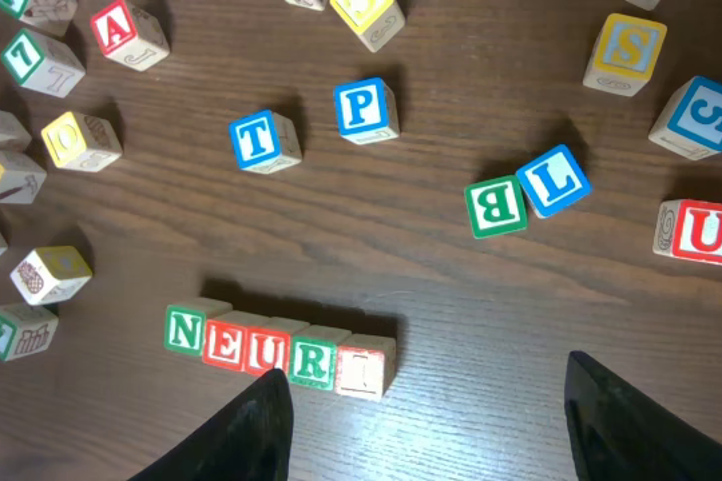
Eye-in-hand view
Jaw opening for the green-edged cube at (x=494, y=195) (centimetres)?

3.0 centimetres.

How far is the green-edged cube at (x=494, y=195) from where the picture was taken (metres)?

0.238 metres.

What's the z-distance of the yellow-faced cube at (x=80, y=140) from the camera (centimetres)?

29.3 centimetres.

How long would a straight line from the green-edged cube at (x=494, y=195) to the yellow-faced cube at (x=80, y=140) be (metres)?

0.280 metres.

